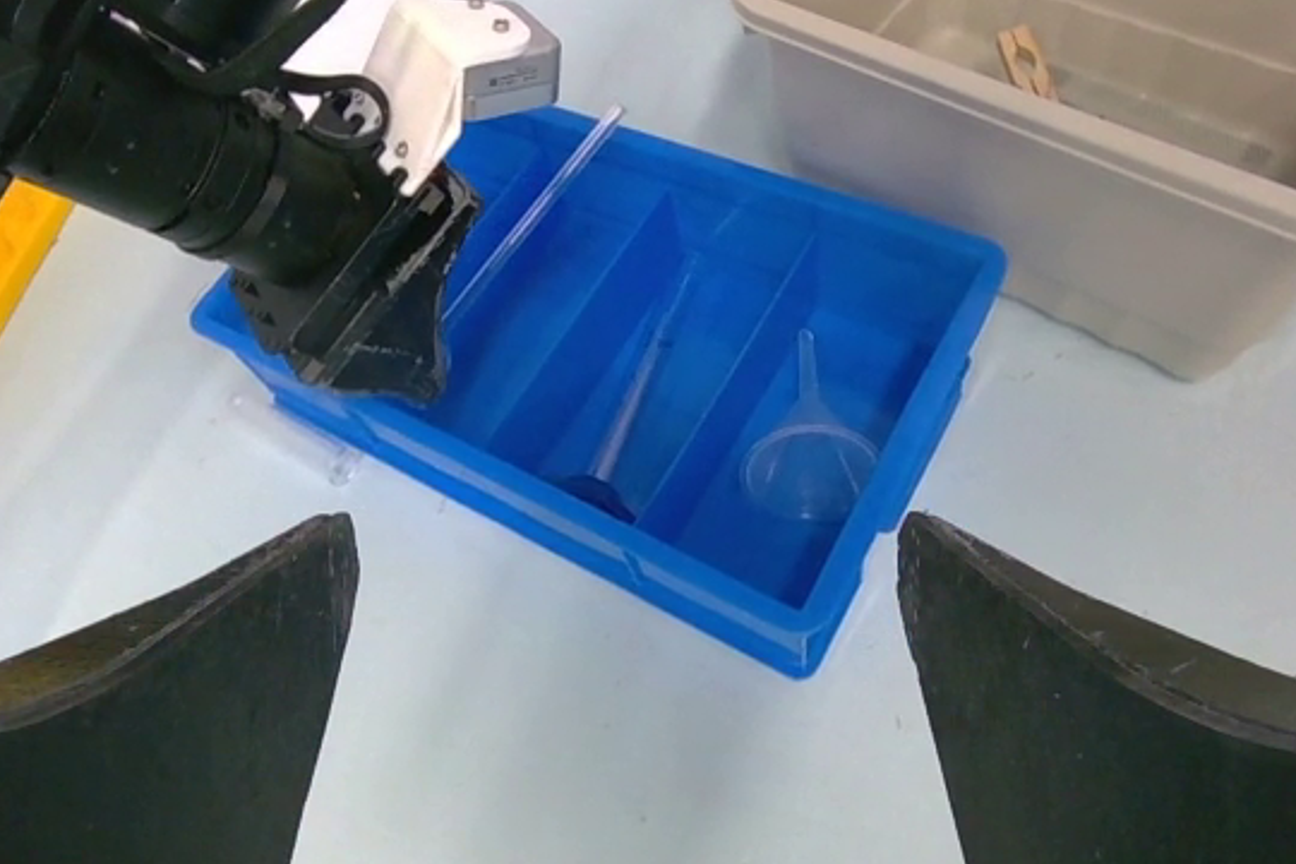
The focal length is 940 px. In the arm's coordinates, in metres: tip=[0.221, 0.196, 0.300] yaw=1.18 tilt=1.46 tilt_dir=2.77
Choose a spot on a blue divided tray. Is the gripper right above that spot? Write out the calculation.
Blue divided tray: at (894, 289)
Spot straight below the gripper: (772, 840)
Offset right in the picture ~ 0.083 m
Offset up in the picture ~ 0.239 m
Picture right, in the arm's axes = (cos(yaw), sin(yaw)) = (cos(1.18), sin(1.18)) = (0.381, 0.925)
Picture up, in the arm's axes = (-sin(yaw), cos(yaw)) = (-0.925, 0.381)
Move = offset right * picture right + offset up * picture up = 0.083 * (0.381, 0.925) + 0.239 * (-0.925, 0.381) = (-0.189, 0.168) m
Goal = tip + move = (0.221, 0.196) + (-0.189, 0.168) = (0.032, 0.364) m
Length of the move = sqrt((-0.189)**2 + 0.168**2) = 0.253 m
Lined up (within 0.02 m)? 0.253 >= 0.02, so no
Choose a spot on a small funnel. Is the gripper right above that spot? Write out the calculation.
Small funnel: at (807, 469)
Spot straight below the gripper: (772, 840)
Offset right in the picture ~ 0.031 m
Offset up in the picture ~ 0.150 m
Picture right, in the arm's axes = (cos(yaw), sin(yaw)) = (cos(1.18), sin(1.18)) = (0.381, 0.925)
Picture up, in the arm's axes = (-sin(yaw), cos(yaw)) = (-0.925, 0.381)
Move = offset right * picture right + offset up * picture up = 0.031 * (0.381, 0.925) + 0.150 * (-0.925, 0.381) = (-0.127, 0.086) m
Goal = tip + move = (0.221, 0.196) + (-0.127, 0.086) = (0.094, 0.282) m
Length of the move = sqrt((-0.127)**2 + 0.086**2) = 0.153 m
Lined up (within 0.02 m)? 0.153 >= 0.02, so no
